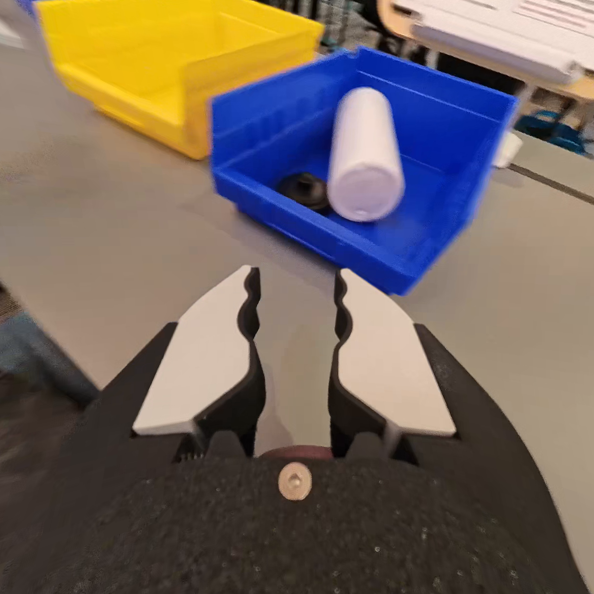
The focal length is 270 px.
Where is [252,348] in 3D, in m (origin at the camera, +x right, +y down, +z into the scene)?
(-0.013, 0.015, 0.082)

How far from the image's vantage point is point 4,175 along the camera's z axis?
281 millimetres

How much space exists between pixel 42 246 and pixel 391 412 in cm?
30.8

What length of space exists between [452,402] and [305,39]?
1.627 feet

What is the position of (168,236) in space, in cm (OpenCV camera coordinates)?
(-12.4, -5.8, 26.2)

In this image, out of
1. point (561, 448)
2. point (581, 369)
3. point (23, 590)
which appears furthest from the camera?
point (581, 369)

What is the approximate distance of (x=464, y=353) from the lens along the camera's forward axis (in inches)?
9.01

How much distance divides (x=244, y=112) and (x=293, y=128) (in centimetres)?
8.7

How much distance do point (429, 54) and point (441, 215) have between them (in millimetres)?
313

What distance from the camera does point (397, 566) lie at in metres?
0.041

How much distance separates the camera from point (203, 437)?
6.4 centimetres

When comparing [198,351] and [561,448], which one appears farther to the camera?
[561,448]

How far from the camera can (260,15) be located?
0.424 metres

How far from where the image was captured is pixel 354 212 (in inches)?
11.45

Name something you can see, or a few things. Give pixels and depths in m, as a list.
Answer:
- white bottle [363, 155]: 0.254 m
- blue bin [436, 250]: 0.186 m
- black lid [302, 189]: 0.291 m
- grey table [114, 221]: 0.264 m
- yellow bin [170, 116]: 0.290 m

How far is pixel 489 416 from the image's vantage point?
0.211ft

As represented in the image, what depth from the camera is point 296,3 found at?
229.0cm

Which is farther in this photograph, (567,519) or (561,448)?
(561,448)
